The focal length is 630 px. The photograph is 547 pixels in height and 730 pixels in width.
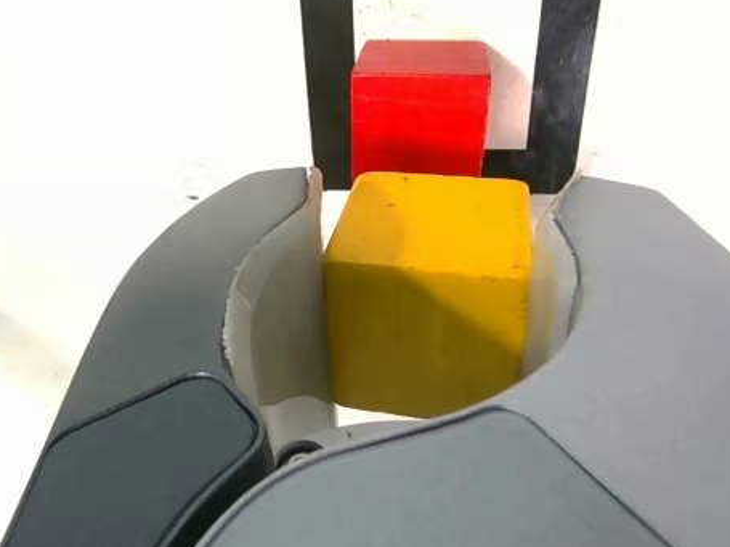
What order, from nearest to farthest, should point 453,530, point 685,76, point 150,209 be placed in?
point 453,530 → point 685,76 → point 150,209

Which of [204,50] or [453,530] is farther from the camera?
[204,50]

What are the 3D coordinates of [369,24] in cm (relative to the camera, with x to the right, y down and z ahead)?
(0.2, -8.5, 20.9)

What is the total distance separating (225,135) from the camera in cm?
23.8

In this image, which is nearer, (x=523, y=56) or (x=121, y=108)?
(x=523, y=56)

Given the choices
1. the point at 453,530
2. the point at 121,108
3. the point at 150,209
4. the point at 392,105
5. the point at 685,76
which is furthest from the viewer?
the point at 150,209

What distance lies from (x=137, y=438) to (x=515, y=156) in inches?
7.51

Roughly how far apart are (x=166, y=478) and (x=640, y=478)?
0.151 feet

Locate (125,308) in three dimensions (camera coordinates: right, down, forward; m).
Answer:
(-0.033, 0.005, 0.086)

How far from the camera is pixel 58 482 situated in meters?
0.07

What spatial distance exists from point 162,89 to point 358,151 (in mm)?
90

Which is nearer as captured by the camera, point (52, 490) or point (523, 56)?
point (52, 490)

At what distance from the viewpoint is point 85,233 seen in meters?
0.27

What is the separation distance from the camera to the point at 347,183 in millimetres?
245

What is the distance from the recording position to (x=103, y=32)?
220 millimetres

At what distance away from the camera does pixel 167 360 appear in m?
0.08

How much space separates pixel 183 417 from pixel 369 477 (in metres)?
0.02

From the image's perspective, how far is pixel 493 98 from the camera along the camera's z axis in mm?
220

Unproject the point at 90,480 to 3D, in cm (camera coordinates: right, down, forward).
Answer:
(-2.9, 2.2, 6.5)

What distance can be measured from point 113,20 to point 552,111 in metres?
0.16

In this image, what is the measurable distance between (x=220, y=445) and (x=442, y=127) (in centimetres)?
13.7

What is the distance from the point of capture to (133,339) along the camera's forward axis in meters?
0.08

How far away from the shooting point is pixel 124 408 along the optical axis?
0.07m
